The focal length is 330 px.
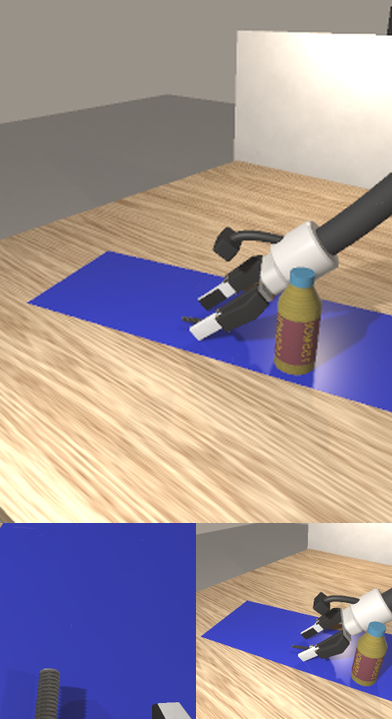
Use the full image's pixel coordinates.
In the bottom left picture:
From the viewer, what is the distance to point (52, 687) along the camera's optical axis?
0.381 ft

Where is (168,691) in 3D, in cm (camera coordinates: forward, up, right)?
(13.4, -2.8, 2.8)

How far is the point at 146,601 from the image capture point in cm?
16.0

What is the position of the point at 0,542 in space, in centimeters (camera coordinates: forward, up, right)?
(17.4, 4.2, -5.3)

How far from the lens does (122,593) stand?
161 millimetres

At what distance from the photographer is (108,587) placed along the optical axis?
16.3 cm

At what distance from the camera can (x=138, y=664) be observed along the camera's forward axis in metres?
0.14

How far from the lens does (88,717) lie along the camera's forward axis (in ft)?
0.41

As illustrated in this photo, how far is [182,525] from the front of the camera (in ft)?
0.64

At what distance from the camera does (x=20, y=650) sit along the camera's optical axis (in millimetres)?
138

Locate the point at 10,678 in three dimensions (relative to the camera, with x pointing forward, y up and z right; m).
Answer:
(0.130, -0.023, -0.035)

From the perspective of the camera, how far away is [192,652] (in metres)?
0.15
